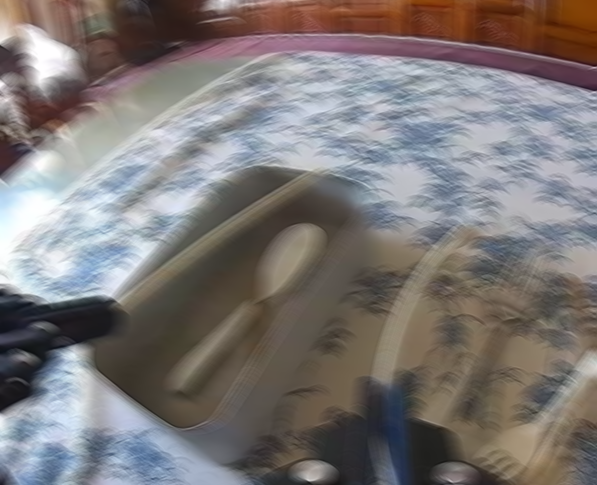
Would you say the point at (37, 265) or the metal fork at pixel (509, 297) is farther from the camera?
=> the point at (37, 265)
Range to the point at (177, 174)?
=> 484 mm
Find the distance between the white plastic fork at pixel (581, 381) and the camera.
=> 185 mm
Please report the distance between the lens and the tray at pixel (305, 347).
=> 241 mm
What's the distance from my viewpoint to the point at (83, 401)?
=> 264 mm
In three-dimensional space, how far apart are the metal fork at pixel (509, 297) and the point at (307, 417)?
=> 158 mm
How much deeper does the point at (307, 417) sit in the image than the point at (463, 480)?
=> 158 mm
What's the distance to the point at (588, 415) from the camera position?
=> 178 mm
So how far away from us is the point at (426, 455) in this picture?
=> 79 mm
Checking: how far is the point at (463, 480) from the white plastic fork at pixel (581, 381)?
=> 179 mm
